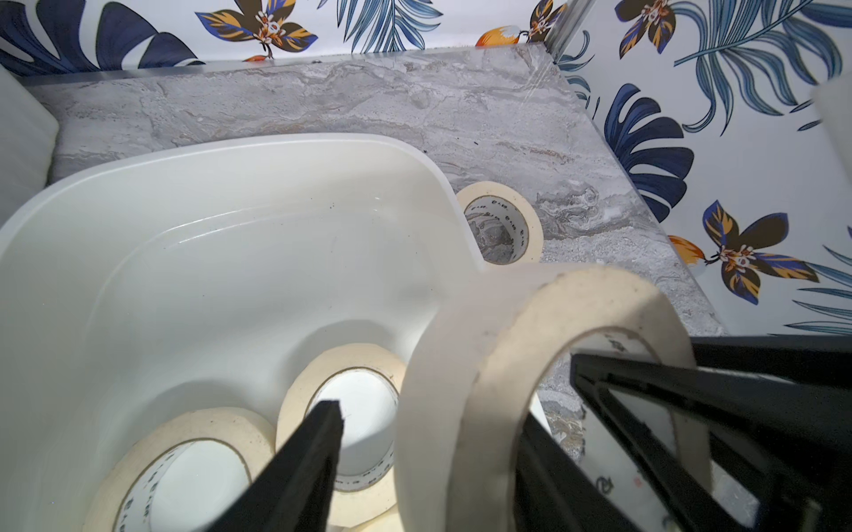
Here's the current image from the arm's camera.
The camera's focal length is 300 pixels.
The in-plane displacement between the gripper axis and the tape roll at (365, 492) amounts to 4.0 centimetres to the left and 16.2 centimetres down.
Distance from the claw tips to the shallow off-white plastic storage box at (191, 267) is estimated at 29.3 centimetres.
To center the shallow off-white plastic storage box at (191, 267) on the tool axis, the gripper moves 21.9 centimetres to the left and 5.5 centimetres down.
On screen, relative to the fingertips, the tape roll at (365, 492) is lower.
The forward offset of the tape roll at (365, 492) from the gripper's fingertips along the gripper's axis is 5.9 centimetres.
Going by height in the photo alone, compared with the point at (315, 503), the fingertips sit higher.
